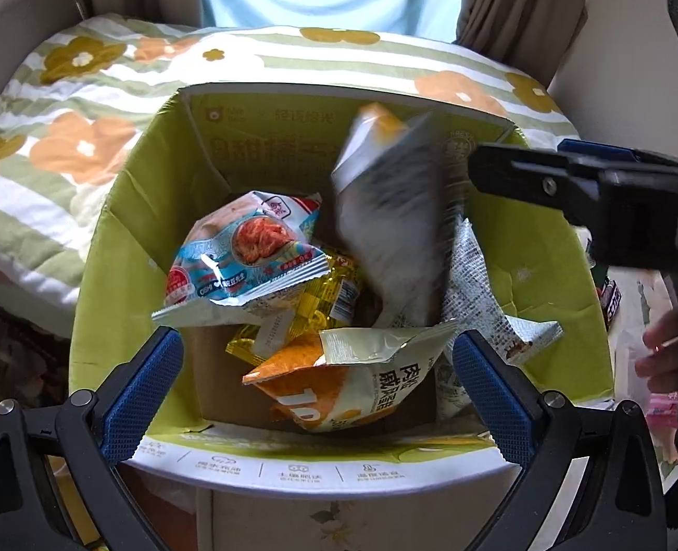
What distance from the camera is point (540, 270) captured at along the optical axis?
0.232 m

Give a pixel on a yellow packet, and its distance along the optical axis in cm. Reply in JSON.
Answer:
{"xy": [319, 296], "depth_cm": 24.2}

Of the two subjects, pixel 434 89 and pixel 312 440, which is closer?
pixel 312 440

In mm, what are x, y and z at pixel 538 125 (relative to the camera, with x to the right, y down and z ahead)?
(667, -466, 819)

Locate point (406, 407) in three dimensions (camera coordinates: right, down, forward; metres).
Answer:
(0.057, 0.110, 0.247)

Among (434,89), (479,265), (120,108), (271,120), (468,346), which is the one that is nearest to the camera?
(468,346)

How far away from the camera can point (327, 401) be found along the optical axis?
0.542ft

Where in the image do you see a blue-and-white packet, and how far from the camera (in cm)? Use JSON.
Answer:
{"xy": [241, 254], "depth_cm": 18.9}

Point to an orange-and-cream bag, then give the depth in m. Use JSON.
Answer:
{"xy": [351, 385], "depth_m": 0.163}

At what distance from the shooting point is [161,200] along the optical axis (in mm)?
211

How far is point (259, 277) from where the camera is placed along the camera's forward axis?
0.618ft

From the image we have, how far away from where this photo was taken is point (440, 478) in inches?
4.77

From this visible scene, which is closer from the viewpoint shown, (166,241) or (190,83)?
(166,241)

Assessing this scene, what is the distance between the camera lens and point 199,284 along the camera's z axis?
18.1cm

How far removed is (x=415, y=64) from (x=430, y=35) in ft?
1.414

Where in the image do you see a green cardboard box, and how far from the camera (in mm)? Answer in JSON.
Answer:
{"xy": [549, 286], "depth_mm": 221}

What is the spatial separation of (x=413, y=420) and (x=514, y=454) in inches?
7.43

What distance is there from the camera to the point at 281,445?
18.9 centimetres

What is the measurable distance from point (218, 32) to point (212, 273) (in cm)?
113.3

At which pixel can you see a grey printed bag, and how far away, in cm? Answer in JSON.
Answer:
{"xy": [481, 286], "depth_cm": 19.1}

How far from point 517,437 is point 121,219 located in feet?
0.723

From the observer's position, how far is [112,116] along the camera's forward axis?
0.564m
